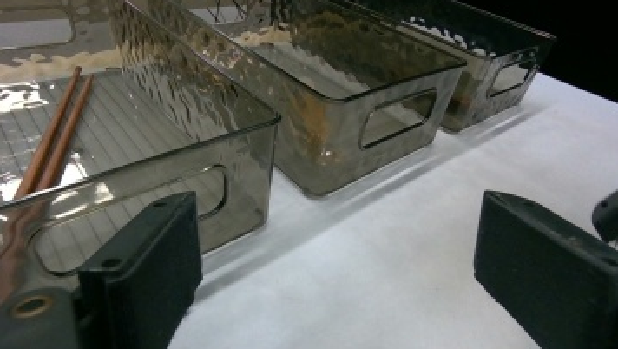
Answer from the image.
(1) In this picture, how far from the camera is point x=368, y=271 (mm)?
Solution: The depth is 219mm.
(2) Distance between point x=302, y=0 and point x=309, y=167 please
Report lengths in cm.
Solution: Roughly 25.3cm.
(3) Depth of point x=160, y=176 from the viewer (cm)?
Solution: It's 15.8cm away.
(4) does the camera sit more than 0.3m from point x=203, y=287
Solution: No.
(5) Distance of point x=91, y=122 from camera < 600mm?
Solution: Yes.
